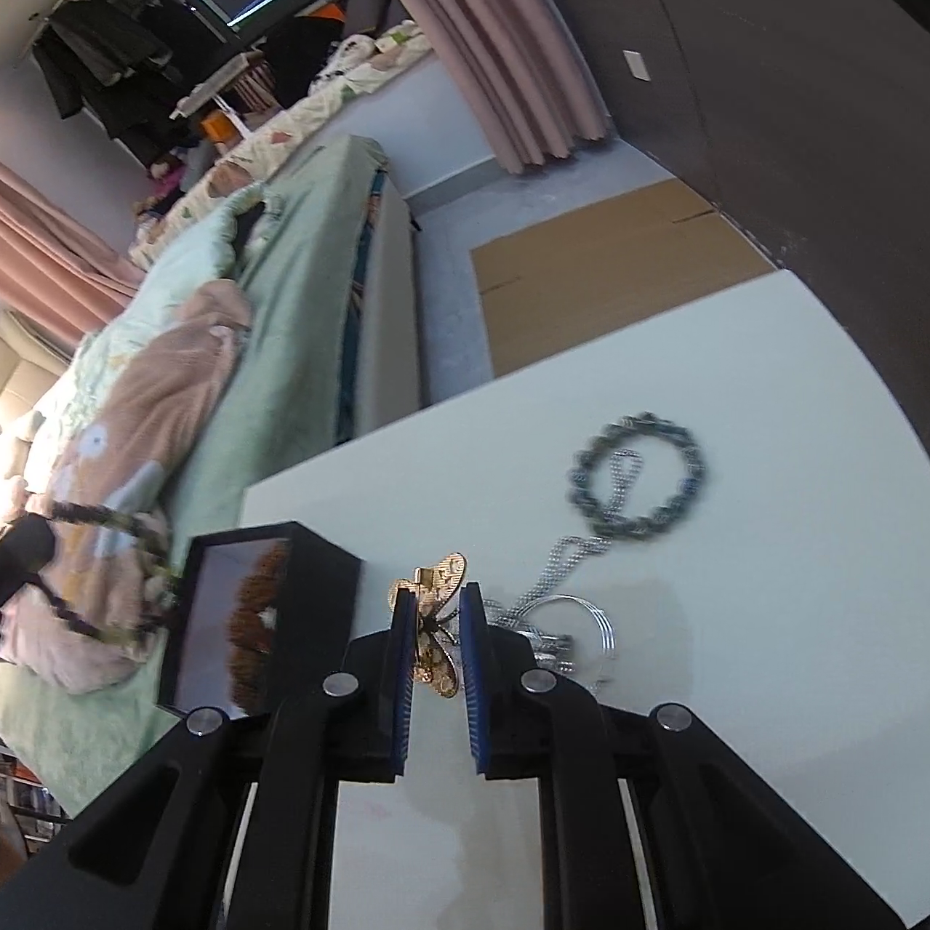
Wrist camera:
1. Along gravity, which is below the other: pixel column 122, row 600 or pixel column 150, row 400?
pixel column 122, row 600
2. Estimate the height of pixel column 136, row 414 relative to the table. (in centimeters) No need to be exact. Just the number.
7
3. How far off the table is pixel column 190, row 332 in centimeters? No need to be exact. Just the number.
6
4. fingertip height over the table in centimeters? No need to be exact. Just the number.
8
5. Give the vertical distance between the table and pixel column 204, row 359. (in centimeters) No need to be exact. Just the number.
3
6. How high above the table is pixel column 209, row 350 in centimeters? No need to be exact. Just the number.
3
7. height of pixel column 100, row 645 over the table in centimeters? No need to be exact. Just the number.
4
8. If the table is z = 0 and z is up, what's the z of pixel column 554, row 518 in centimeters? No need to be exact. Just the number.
0
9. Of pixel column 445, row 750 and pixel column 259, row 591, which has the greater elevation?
pixel column 259, row 591
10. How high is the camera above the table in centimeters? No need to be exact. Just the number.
20
